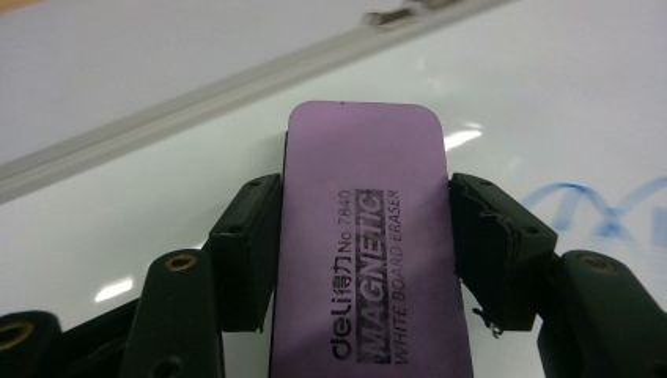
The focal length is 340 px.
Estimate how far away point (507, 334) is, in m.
0.112
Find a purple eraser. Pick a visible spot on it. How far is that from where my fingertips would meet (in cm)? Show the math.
Where the fingertips would meet: pixel (362, 212), depth: about 11.4 cm
Purple eraser: pixel (368, 320), depth: about 7.7 cm
Ahead = object depth - fingertip depth = 7.7 - 11.4 = -3.7 cm
Right of the fingertips: about -0.2 cm
Down from the fingertips: about 2.2 cm
Total distance = sqrt(ahead^2 + right^2 + down^2) = sqrt((-3.7)^2 + (-0.2)^2 + 2.2^2) = 4.3 cm
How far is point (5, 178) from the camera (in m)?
0.138
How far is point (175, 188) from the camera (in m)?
0.135
